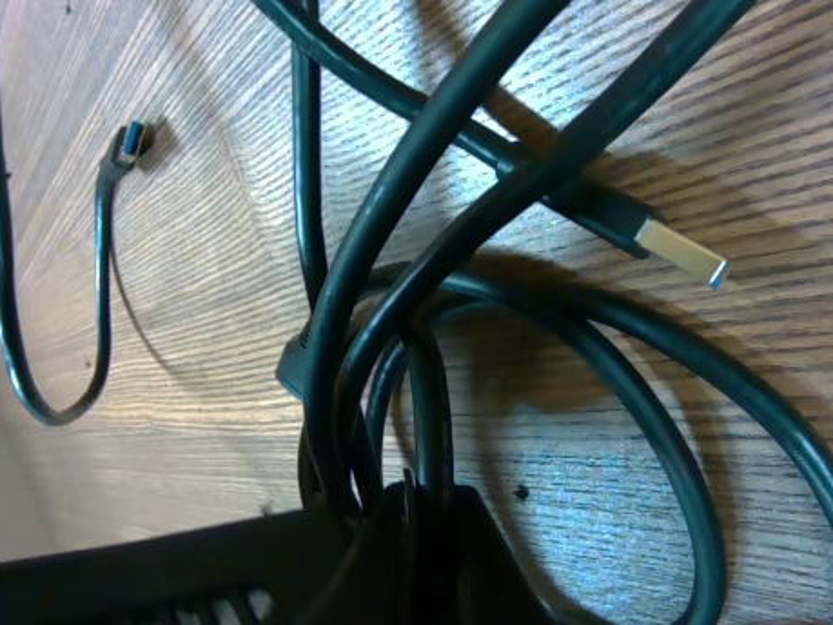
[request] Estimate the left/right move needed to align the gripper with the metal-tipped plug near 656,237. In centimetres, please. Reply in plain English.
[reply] It comes to 3.5 centimetres right.
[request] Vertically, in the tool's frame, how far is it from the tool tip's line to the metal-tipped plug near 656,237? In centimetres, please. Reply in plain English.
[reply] 4.1 centimetres up relative to the gripper axis.
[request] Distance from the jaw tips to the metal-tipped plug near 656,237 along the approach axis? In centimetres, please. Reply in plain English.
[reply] Around 1.7 centimetres to go.
